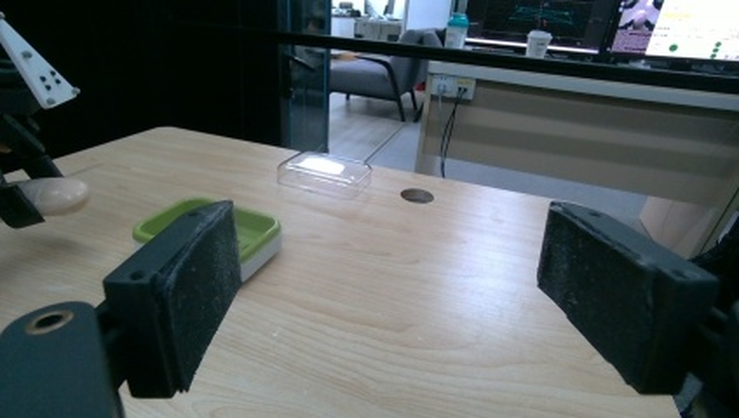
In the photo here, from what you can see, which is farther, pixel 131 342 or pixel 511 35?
pixel 511 35

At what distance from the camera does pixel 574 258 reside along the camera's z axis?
90mm

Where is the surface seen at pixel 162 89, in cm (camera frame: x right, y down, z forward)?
(-70.1, -40.5, 128.2)

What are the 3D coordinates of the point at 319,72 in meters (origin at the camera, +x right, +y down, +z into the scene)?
(-0.241, -0.670, 1.859)

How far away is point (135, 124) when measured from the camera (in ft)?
4.059

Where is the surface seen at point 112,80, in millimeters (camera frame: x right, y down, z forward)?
(-779, -388, 1141)

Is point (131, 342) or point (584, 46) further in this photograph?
point (584, 46)

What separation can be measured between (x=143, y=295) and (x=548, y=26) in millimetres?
1818

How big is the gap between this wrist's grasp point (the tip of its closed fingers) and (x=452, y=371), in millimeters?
214

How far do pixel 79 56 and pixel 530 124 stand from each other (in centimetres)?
143.3

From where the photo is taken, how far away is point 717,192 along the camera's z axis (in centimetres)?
128.8

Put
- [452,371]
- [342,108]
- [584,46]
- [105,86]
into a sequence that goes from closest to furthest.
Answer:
[452,371]
[105,86]
[584,46]
[342,108]

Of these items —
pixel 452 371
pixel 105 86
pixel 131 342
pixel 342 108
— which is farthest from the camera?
pixel 342 108

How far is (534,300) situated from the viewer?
363mm

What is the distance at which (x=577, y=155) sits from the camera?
53.99 inches

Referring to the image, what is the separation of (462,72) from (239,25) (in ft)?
2.745

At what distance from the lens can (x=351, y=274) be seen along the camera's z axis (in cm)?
38.0

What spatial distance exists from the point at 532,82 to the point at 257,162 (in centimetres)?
107.7

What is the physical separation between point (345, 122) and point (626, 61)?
1.958 metres

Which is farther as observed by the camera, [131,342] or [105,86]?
[105,86]

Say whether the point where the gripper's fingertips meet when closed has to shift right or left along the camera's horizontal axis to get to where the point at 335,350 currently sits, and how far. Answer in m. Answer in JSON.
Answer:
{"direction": "left", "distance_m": 0.035}

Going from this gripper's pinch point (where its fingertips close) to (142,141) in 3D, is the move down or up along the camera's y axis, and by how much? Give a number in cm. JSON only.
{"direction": "up", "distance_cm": 12.8}

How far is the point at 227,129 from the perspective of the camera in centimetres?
147.5

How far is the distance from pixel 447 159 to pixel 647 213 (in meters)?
1.034

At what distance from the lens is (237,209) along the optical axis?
0.421 meters

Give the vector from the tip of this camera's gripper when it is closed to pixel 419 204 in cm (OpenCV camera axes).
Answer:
(6.0, -1.2, 41.1)

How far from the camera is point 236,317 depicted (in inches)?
12.50
